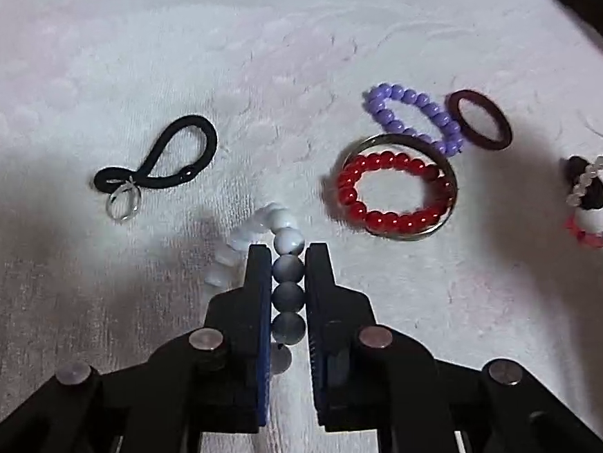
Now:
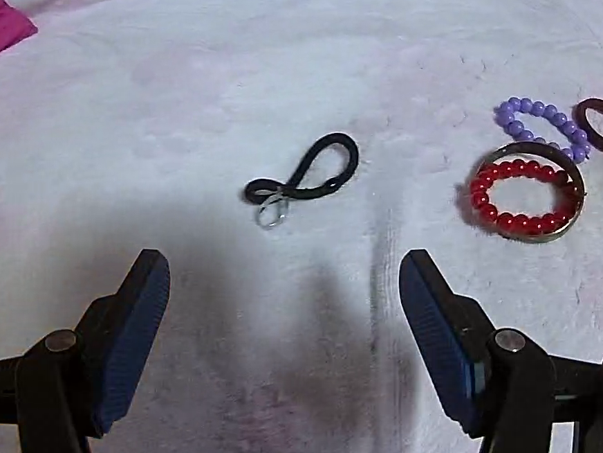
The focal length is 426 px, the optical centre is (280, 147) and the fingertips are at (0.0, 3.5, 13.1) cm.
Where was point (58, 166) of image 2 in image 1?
out of view
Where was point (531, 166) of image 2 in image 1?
[401, 159]
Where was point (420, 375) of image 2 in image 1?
[295, 385]
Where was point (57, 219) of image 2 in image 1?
out of view
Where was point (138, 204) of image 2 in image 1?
out of view
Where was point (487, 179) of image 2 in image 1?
[355, 172]
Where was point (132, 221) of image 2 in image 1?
out of view
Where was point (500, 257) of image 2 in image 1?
[368, 256]
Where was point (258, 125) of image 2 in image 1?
[108, 101]
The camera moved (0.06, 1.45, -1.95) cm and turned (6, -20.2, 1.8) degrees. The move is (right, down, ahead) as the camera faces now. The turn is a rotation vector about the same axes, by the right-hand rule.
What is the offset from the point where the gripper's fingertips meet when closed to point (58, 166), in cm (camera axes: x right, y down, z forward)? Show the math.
Same point in image 1: out of view, so can't triangulate
Depth by eye: about 24.1 cm
Right of the camera: about -13.9 cm
Down from the camera: about 1.2 cm
From the fingertips = (right, down, depth) - fingertips = (-13.9, 1.2, 24.1) - (0.0, 3.5, 13.1) = (-13.9, -2.3, 11.0) cm
Between the fingers? no
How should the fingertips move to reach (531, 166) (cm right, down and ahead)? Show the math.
Same point in image 1: (401, 159)
Lens distortion: too large to triangulate
Depth by eye: about 20.6 cm
Right of the camera: about 13.9 cm
Down from the camera: about 1.1 cm
From the fingertips = (right, down, depth) - fingertips = (13.9, 1.1, 20.6) - (0.0, 3.5, 13.1) = (13.9, -2.4, 7.5) cm
Between the fingers? no
